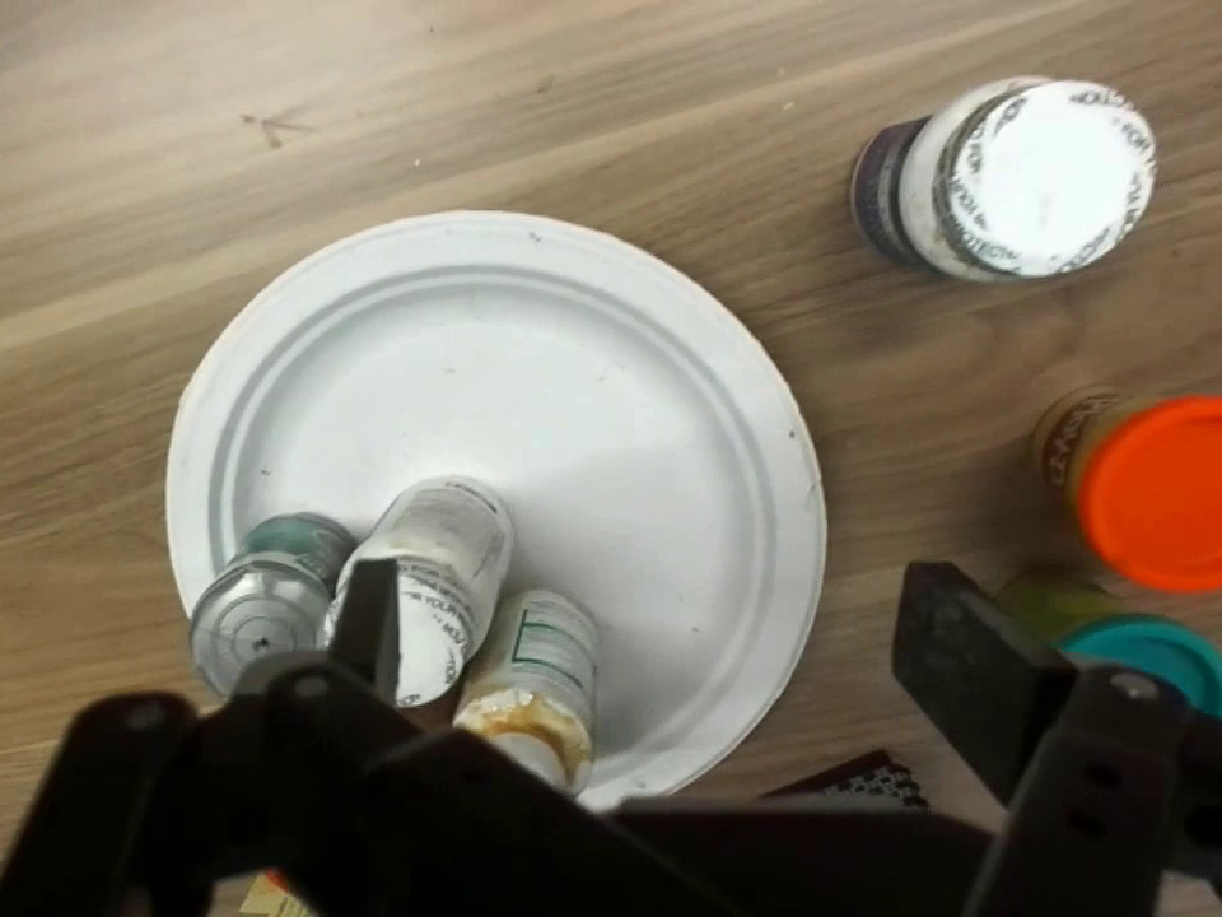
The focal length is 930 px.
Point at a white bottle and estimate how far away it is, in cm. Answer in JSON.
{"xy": [446, 536], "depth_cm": 27.1}
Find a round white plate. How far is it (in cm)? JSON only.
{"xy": [479, 345], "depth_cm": 30.8}
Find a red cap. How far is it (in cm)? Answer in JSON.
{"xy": [1180, 498], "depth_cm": 24.1}
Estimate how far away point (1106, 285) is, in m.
0.275
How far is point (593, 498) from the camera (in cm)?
31.7
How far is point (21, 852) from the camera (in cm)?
8.7
